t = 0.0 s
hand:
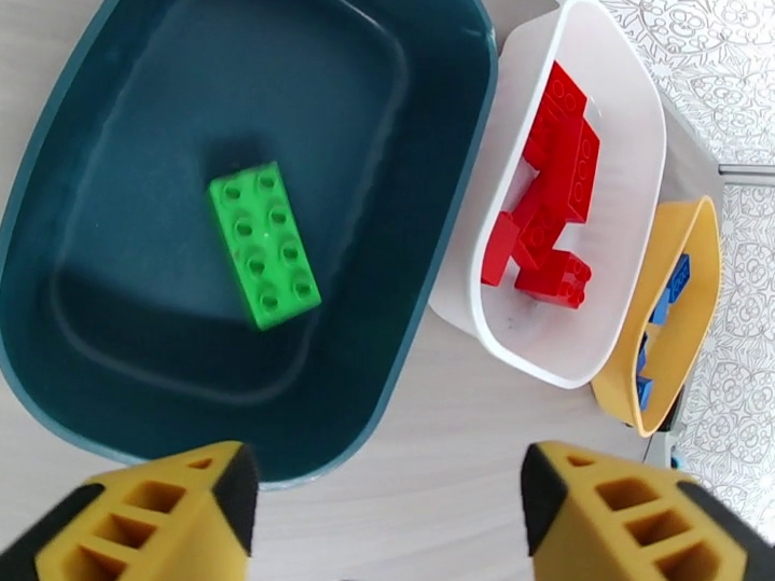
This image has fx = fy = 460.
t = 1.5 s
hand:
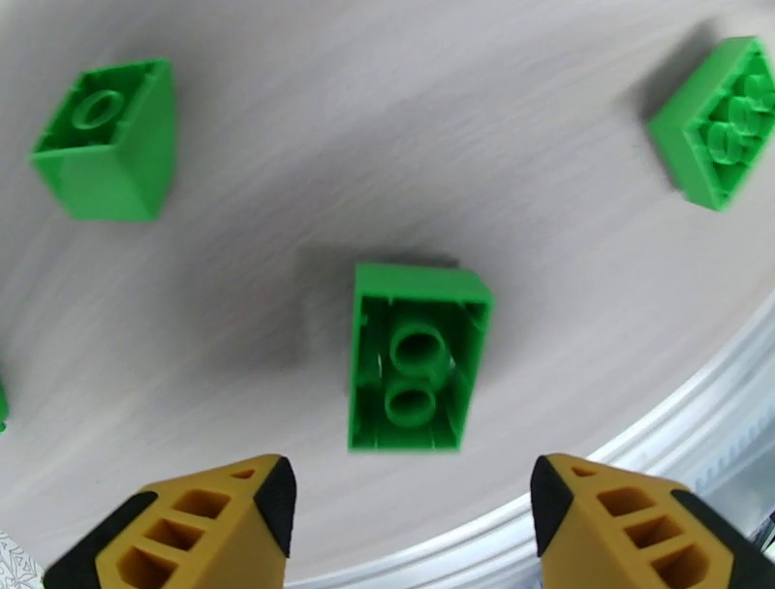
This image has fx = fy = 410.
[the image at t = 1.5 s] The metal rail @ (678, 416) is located 6 in from the end effector's fingertips.
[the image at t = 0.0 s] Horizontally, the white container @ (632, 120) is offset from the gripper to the right.
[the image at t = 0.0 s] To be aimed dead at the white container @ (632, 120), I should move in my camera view up.
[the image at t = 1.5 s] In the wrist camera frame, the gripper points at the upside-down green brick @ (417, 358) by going up.
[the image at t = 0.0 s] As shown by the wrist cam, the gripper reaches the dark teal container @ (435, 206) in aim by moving up.
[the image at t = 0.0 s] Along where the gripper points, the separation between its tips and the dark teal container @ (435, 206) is 5 in.
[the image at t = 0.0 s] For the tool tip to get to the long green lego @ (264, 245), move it 2 in left, 0 in up and 4 in forward.
